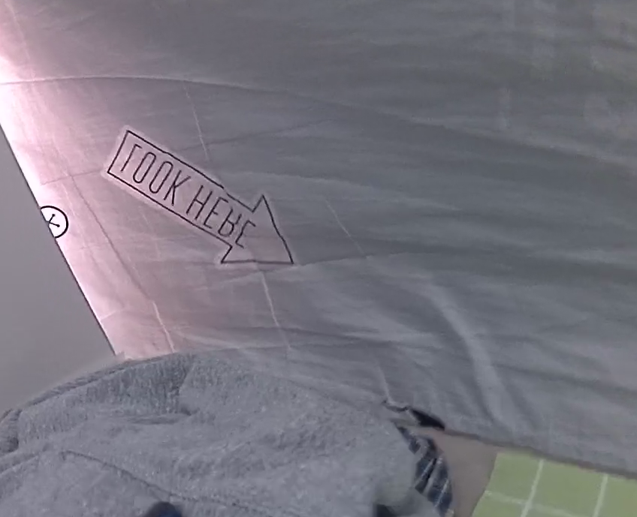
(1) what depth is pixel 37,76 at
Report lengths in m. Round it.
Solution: 0.35 m.
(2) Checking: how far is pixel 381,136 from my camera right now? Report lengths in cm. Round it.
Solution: 28 cm.
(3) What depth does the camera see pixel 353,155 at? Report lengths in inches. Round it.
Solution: 12 in.
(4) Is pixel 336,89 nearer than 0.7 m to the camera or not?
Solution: Yes.
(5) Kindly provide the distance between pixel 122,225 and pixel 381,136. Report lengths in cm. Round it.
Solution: 21 cm.
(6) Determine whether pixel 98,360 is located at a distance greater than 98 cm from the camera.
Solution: No.
